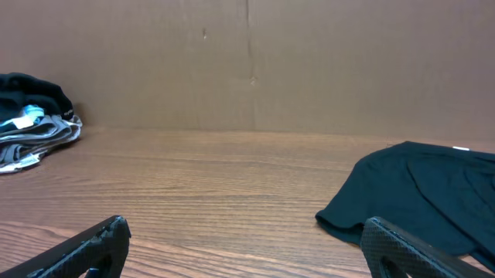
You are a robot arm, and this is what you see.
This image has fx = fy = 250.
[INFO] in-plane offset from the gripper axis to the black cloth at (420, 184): Right by 27.7 centimeters / down by 16.2 centimeters
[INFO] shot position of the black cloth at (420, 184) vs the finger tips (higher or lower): Higher
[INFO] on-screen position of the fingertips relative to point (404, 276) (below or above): Above
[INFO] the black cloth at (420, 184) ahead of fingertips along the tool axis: 26.0 centimeters
